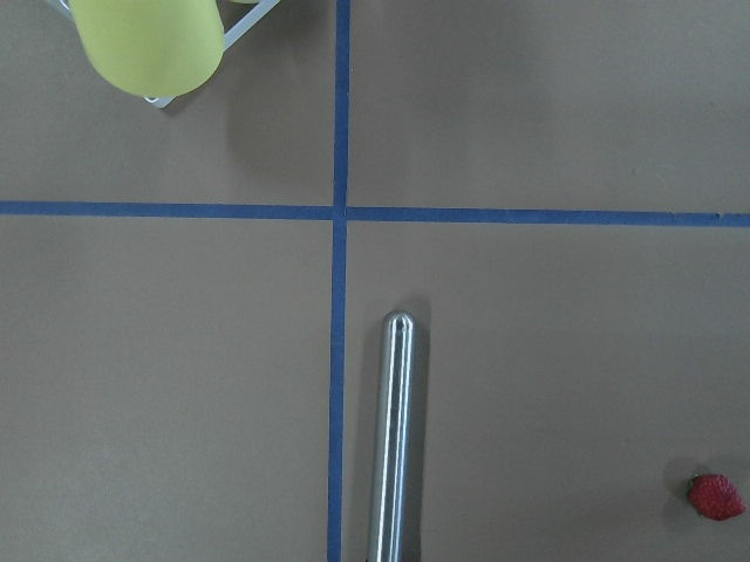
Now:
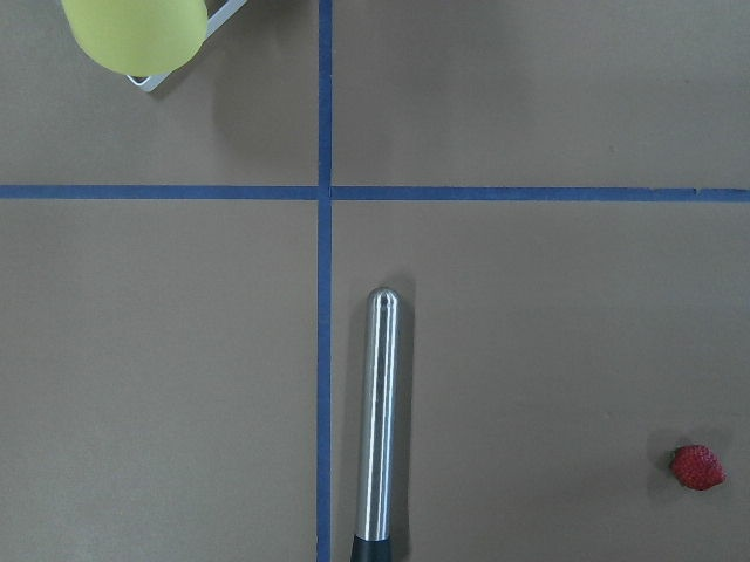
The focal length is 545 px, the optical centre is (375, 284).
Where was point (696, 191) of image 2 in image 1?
[719, 216]
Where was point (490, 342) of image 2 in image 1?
[506, 367]
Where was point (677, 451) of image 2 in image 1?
[696, 480]
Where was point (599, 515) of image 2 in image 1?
[614, 544]
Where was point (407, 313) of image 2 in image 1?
[422, 336]
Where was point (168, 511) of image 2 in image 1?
[177, 533]
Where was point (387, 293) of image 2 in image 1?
[402, 316]
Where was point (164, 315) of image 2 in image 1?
[175, 335]
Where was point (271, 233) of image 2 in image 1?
[284, 253]
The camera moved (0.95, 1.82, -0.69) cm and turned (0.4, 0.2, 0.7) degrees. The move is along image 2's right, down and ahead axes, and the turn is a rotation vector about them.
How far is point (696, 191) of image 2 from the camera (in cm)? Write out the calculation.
In image 1: (719, 216)
Lens distortion: small
Corrected for the turn = (719, 216) rotated by (-0.4, -0.2, -0.7) degrees = (715, 216)
Disparity in y = 216 − 191 = 25 px
Pixels from centre = 216 − 284 = -68 px
Depth = (focal length × move down − pixels from centre × move ahead) / disparity = (545 × 1.82 − (-68) × (-0.69)) / 25 = (991.9 − 46.92) / 25 = 944.98 / 25 = 37.8 cm
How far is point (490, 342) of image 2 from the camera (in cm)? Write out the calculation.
In image 1: (506, 367)
Lens distortion: small
Corrected for the turn = (506, 367) rotated by (-0.4, -0.2, -0.7) degrees = (505, 369)
Disparity in y = 369 − 342 = 27 px
Pixels from centre = 369 − 284 = 85 px
Depth = (focal length × move down − pixels from centre × move ahead) / disparity = (545 × 1.82 − 85 × (-0.69)) / 27 = (991.9 − (-58.65)) / 27 = 1050.55 / 27 = 38.9 cm
